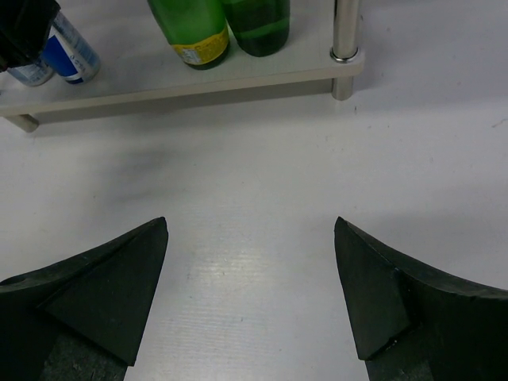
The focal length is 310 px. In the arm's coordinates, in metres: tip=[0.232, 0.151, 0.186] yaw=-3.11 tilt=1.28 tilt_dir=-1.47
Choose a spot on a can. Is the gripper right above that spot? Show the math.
Can: pixel (67, 51)
Spot straight below the gripper: (296, 276)
Error right in the picture ≈ -0.235 m
Error up in the picture ≈ 0.236 m
Picture right, in the arm's axes = (cos(yaw), sin(yaw)) = (cos(-3.11), sin(-3.11)) = (-1.000, -0.032)
Picture up, in the arm's axes = (-sin(yaw), cos(yaw)) = (0.032, -1.000)
Move = error right · picture right + error up · picture up = -0.235 · (-1.000, -0.032) + 0.236 · (0.032, -1.000) = (0.243, -0.228) m
New position = tip + move = (0.232, 0.151) + (0.243, -0.228) = (0.475, -0.077) m
Distance to move = √(0.243² + (-0.228)²) = 0.333 m
Lined up (within 0.02 m)? 0.333 ≥ 0.02, so no
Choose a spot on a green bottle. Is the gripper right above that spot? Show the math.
Green bottle: pixel (258, 21)
Spot straight below the gripper: (296, 276)
Error right in the picture ≈ -0.015 m
Error up in the picture ≈ 0.228 m
Picture right, in the arm's axes = (cos(yaw), sin(yaw)) = (cos(-3.11), sin(-3.11)) = (-1.000, -0.032)
Picture up, in the arm's axes = (-sin(yaw), cos(yaw)) = (0.032, -1.000)
Move = error right · picture right + error up · picture up = -0.015 · (-1.000, -0.032) + 0.228 · (0.032, -1.000) = (0.022, -0.228) m
New position = tip + move = (0.232, 0.151) + (0.022, -0.228) = (0.254, -0.077) m
Distance to move = √(0.022² + (-0.228)²) = 0.229 m
Lined up (within 0.02 m)? 0.229 ≥ 0.02, so no
